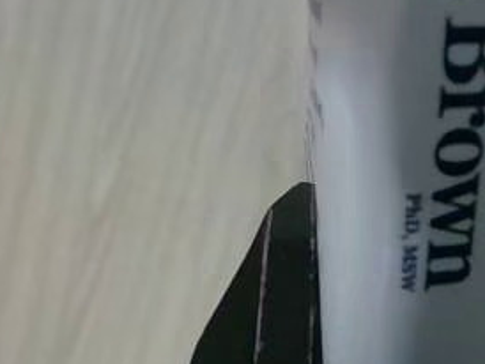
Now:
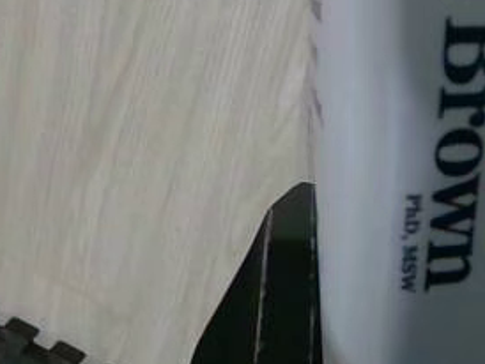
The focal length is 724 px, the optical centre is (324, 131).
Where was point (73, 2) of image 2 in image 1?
[49, 237]
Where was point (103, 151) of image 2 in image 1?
[71, 360]
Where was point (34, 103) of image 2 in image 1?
[13, 319]
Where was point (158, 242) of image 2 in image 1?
out of view
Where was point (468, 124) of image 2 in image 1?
on the gripper
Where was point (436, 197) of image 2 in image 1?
on the gripper
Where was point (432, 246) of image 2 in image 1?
on the gripper
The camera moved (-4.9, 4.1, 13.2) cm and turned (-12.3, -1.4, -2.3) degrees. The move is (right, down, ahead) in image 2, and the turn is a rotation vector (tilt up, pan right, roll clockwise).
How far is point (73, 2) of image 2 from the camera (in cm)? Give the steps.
Match in image 1: (49, 237)
Lens distortion: small
With the camera's turn undone = (49, 237) rotated by (12.3, 1.4, 2.3) degrees = (70, 70)
Parallax in y = 70 - 2 = 68 px
Pixels from centre = 70 - 131 = -61 px
Depth = (focal length × move down - pixels from centre × move ahead) / parallax = (724 × 4.1 - (-61) × 13.2) / 68 = (2968.4 - (-805.2)) / 68 = 3773.6 / 68 = 55.5 cm
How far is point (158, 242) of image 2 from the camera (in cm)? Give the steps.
Match in image 1: out of view, so can't triangulate
Depth ≈ 60.7 cm
